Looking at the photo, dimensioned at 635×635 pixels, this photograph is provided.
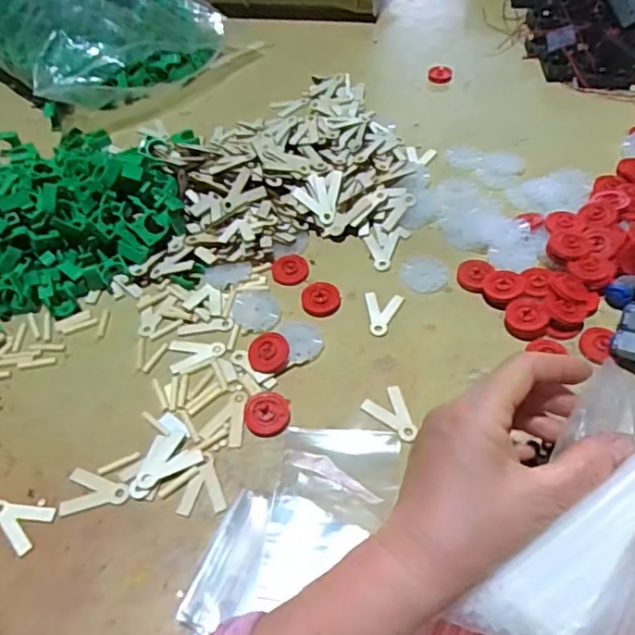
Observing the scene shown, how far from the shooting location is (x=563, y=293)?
45.2cm

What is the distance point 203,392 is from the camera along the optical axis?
1.417 ft

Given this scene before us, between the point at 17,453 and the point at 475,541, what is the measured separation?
0.323m

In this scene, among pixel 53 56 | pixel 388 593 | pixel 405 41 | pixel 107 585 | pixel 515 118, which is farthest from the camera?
pixel 405 41

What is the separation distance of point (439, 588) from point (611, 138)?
1.740 ft

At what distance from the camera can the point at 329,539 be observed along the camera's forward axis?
0.347 meters

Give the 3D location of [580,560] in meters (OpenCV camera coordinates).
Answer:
(0.122, 0.112, 0.266)

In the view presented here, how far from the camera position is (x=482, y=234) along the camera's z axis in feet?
1.677

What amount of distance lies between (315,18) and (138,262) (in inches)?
19.29

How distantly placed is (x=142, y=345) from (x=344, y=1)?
0.570 meters

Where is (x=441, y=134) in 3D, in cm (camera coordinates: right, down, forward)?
(13.6, -20.1, 63.1)

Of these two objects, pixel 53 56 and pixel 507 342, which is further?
pixel 53 56

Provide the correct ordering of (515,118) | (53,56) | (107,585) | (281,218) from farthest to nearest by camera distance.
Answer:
(515,118)
(53,56)
(281,218)
(107,585)

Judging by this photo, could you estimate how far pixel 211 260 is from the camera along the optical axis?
0.498 metres

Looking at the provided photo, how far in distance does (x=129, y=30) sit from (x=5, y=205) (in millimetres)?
308

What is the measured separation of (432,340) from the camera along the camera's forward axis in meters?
0.453

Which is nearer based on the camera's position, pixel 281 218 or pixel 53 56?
pixel 281 218

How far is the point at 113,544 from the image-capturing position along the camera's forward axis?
36.6cm

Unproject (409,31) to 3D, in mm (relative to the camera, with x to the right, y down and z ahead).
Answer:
(123, -383, 769)

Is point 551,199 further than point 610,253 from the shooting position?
Yes

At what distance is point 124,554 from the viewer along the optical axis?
14.22 inches

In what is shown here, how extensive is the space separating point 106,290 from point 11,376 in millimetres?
103

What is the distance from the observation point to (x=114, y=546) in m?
0.365
